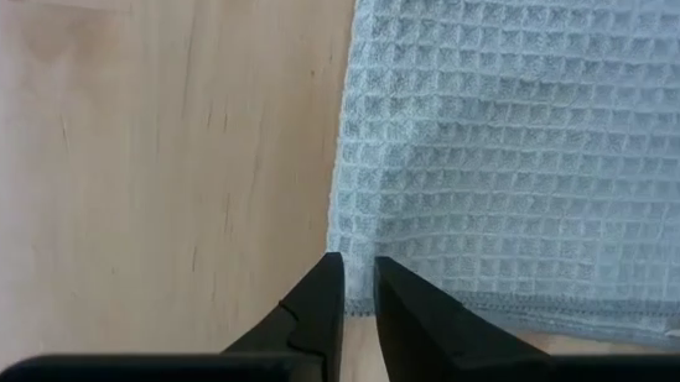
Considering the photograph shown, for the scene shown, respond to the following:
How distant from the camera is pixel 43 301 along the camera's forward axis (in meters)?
0.13

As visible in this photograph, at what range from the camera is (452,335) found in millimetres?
64

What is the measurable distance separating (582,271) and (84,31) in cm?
17.6

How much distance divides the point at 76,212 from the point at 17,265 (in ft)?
0.09

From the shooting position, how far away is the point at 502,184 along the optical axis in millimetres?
128

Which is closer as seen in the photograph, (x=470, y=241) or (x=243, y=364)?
(x=243, y=364)

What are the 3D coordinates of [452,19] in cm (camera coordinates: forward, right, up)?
(11.7, 3.2, 4.9)

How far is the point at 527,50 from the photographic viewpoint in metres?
0.12

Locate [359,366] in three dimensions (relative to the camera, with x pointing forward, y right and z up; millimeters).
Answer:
(143, 7, -64)

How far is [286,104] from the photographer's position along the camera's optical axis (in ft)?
0.41

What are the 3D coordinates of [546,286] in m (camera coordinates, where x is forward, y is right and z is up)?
(0.134, 0.068, -0.032)

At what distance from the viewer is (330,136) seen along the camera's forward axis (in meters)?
0.13

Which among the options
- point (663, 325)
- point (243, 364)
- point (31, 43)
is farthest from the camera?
point (663, 325)

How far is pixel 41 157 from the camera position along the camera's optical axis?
12.4cm

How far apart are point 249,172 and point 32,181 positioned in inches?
2.77

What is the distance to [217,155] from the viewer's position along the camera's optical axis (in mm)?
127

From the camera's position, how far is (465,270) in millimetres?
131

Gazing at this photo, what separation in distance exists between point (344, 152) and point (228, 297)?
0.06 meters

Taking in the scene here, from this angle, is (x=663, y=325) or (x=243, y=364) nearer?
(x=243, y=364)

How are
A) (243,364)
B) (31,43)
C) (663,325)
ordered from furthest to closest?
(663,325) → (31,43) → (243,364)

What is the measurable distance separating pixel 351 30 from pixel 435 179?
5.3 centimetres

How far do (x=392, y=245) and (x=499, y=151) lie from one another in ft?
0.14

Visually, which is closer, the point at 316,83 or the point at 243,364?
the point at 243,364
